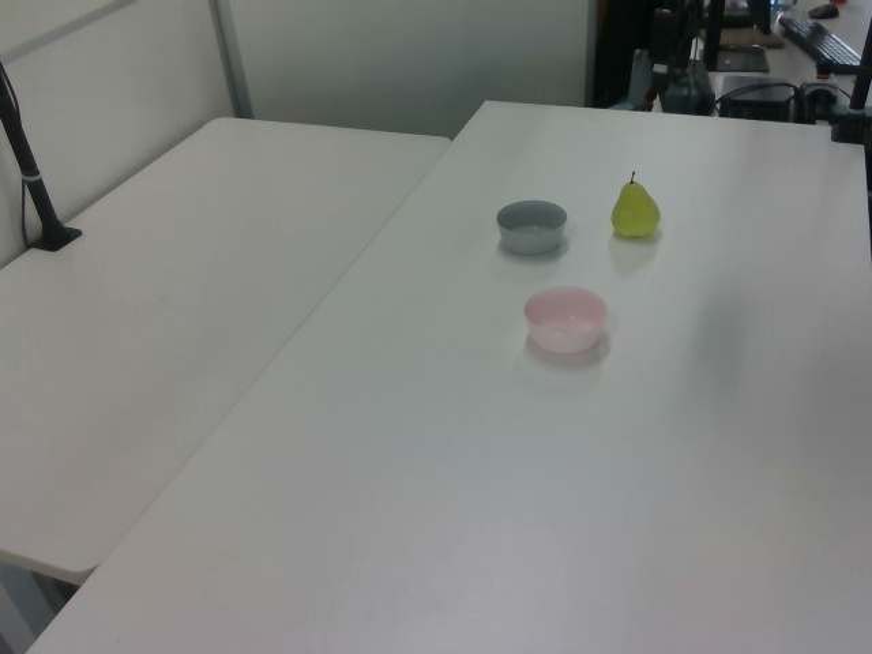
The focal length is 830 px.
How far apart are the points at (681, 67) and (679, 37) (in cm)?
10.5
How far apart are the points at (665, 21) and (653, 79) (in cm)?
7.9
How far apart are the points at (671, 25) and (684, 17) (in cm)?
4.8
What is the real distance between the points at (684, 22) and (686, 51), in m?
0.090
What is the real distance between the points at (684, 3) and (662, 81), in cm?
9.4
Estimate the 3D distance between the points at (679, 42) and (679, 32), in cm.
1.3
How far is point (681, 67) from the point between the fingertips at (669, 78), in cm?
4.4
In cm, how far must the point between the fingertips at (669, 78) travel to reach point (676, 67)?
4.4
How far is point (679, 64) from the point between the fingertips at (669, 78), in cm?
4.4
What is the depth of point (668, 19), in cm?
99.9
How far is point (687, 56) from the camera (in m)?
1.121
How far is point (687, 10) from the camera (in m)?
1.044
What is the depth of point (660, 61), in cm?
102.8
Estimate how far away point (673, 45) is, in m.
1.035
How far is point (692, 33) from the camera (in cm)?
109.8
